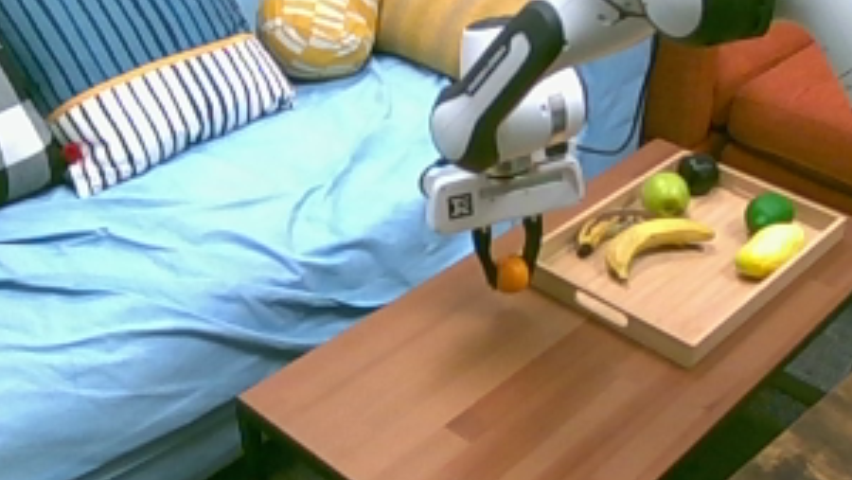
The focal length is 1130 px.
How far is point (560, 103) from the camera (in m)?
1.22
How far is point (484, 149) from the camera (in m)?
1.18
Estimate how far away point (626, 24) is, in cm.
103.4
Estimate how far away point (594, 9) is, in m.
1.03
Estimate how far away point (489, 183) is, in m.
1.36
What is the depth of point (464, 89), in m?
1.17
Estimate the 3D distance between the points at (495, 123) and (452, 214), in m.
0.24
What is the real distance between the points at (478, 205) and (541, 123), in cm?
19.4
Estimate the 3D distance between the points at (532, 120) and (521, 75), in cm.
11.8
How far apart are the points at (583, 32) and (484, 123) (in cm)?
15.8
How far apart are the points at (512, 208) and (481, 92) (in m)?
0.27
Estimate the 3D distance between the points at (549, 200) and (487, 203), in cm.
8.2
